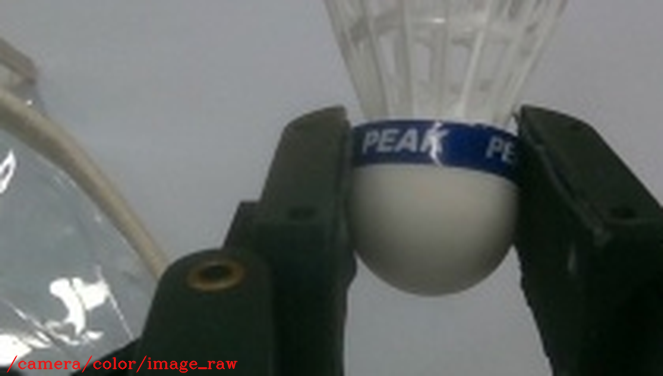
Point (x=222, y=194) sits 347 mm from the camera.
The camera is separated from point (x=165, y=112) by 352 mm.
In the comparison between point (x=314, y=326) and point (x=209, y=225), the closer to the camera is point (x=314, y=326).
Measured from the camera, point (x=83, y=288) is 313 mm away.
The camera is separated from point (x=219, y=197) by 346 mm.
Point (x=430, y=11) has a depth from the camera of 80 mm.
